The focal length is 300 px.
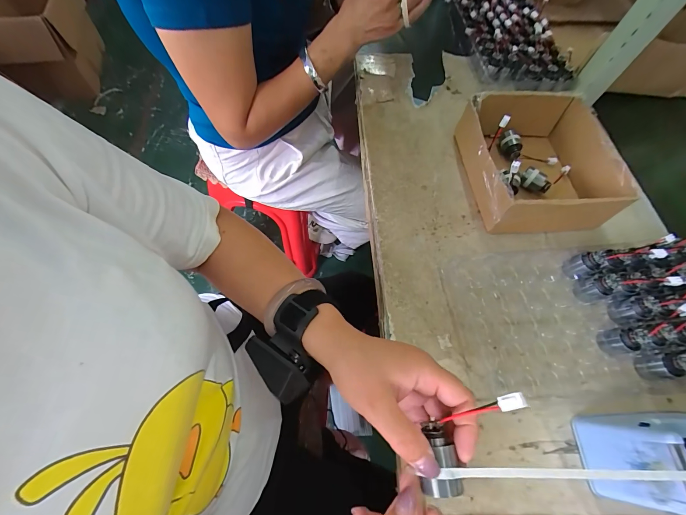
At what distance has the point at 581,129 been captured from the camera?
46.9 cm

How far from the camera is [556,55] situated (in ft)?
1.866

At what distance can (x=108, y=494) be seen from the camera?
16.5cm

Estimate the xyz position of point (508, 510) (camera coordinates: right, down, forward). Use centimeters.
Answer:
(16.1, 24.6, 28.9)

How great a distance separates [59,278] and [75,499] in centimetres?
11.7

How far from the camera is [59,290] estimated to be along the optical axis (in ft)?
0.544

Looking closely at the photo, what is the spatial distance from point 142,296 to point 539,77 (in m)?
0.698

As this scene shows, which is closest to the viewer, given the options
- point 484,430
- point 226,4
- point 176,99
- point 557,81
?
point 484,430

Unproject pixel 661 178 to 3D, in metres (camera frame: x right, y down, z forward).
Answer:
(0.780, -0.193, 0.729)

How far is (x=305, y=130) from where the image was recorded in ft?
2.123

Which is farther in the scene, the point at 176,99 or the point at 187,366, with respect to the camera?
the point at 176,99

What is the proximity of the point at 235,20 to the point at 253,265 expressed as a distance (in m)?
0.336

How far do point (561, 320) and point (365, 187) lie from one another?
0.317m

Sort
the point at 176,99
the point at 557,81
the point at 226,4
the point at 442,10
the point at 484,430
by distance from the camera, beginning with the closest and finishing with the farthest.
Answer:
1. the point at 484,430
2. the point at 226,4
3. the point at 557,81
4. the point at 442,10
5. the point at 176,99

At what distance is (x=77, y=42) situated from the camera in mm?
1466

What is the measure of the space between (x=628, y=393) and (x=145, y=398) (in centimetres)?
47.2

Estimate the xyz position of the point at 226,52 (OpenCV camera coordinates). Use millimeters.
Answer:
(-152, -267, 388)

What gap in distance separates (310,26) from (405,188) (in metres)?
0.387

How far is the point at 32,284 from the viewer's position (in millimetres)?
158

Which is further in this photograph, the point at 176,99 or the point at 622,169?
the point at 176,99

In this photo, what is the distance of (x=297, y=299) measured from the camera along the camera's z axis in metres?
0.275

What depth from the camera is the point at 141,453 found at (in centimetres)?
18.1
